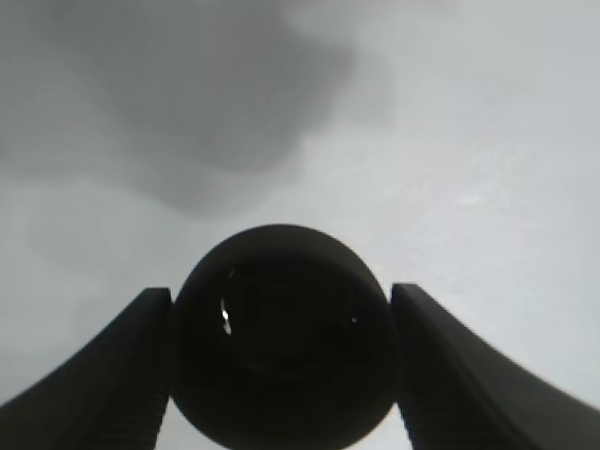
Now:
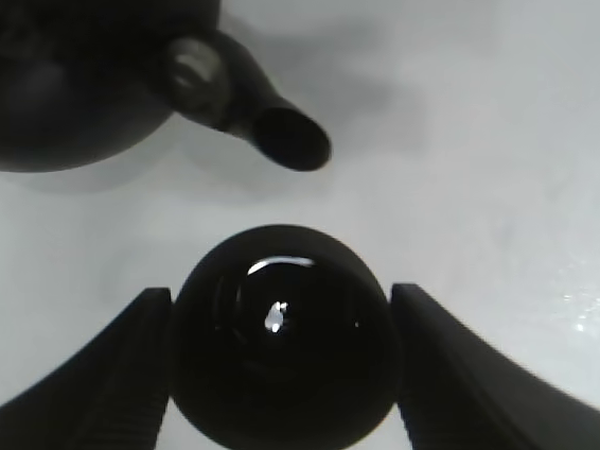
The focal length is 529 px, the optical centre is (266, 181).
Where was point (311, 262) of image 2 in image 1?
moved
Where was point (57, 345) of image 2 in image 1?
out of view
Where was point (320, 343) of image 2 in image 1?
moved
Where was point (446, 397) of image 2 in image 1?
on the gripper
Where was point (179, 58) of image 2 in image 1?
out of view
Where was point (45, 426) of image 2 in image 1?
on the gripper
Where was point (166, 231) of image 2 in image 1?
out of view
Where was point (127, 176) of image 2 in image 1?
out of view
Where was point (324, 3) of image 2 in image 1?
out of view
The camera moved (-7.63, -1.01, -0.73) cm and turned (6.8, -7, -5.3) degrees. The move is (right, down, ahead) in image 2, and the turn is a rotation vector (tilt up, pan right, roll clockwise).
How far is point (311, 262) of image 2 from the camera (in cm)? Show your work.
Match in image 1: it moved, so can't triangulate
Depth by eye ~ 12.7 cm
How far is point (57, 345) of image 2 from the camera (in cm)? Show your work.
Match in image 1: out of view, so can't triangulate
Depth by eye ~ 24.2 cm
